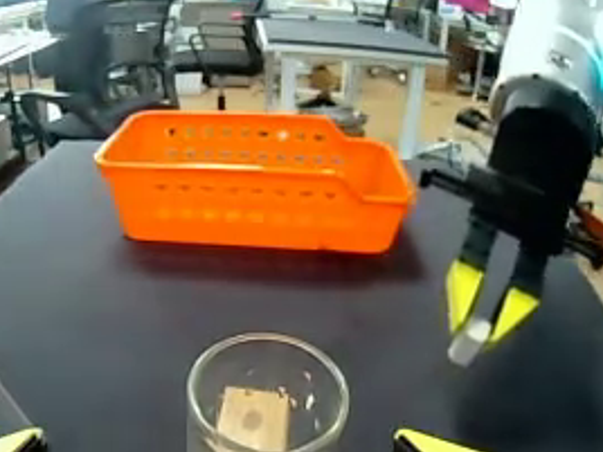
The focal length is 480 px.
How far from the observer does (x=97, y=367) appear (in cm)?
31.0

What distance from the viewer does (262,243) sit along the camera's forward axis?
1.493 ft

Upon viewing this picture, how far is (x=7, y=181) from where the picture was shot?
2.14 meters

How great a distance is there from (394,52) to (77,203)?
1.46m

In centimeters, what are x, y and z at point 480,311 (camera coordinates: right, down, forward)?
(16.2, 7.3, 40.4)

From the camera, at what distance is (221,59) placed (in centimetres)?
236.3

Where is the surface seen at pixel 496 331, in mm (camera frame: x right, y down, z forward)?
(121, 61, 272)

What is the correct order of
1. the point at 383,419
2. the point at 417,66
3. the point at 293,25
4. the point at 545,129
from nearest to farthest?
1. the point at 545,129
2. the point at 383,419
3. the point at 417,66
4. the point at 293,25

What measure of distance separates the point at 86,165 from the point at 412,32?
14.936 feet

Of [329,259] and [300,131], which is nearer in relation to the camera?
[329,259]

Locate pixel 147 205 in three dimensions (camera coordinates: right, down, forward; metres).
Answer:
(-0.141, -0.020, 0.424)

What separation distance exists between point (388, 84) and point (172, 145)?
13.465 ft

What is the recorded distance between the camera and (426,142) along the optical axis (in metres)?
3.07

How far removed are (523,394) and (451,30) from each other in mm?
4865

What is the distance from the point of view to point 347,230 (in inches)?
17.52

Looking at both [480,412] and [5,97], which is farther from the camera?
[5,97]

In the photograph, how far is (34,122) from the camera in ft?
5.19

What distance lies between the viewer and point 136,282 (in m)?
0.40

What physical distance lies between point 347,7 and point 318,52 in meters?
2.10

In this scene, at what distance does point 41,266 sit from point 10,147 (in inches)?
91.46

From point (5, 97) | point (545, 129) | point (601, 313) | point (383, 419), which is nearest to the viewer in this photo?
point (545, 129)

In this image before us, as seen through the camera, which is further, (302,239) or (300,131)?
(300,131)

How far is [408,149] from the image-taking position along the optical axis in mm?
1931
